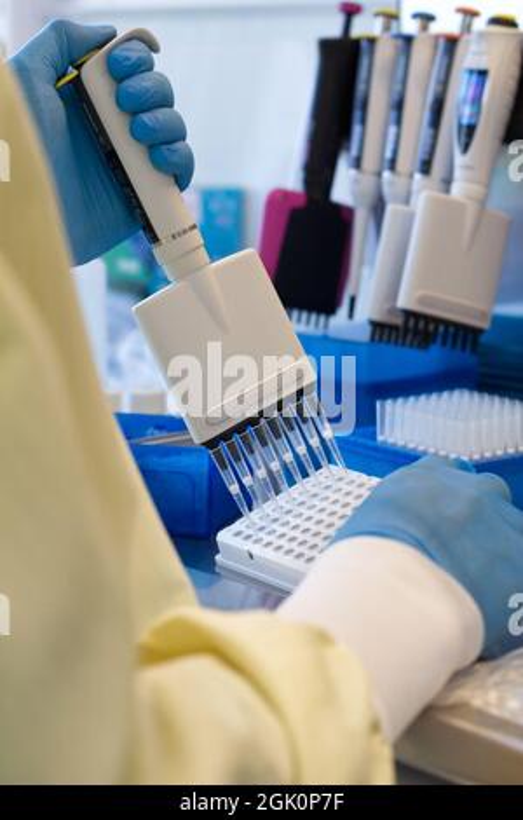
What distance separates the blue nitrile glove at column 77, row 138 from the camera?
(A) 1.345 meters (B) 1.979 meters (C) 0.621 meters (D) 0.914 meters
D

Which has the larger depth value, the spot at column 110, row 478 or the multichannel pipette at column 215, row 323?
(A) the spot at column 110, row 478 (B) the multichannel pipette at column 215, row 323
B

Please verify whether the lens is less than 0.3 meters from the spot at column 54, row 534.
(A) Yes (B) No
B

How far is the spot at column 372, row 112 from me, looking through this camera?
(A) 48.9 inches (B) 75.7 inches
A

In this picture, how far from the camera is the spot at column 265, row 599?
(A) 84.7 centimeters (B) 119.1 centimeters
A

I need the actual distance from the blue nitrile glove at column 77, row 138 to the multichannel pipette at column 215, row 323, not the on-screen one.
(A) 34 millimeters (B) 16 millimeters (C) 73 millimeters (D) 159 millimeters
D

